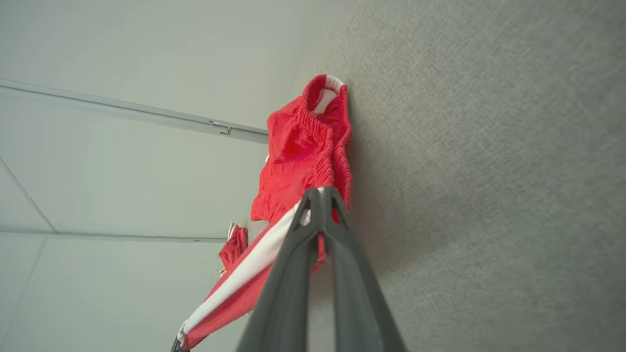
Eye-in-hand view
sensor-to-point (214, 70) distance - 662 millimeters
further back: point (215, 203) or point (517, 77) - point (215, 203)
depth order point (189, 241) vs point (425, 63) - farther - point (189, 241)
depth to point (123, 49) - 558 millimeters
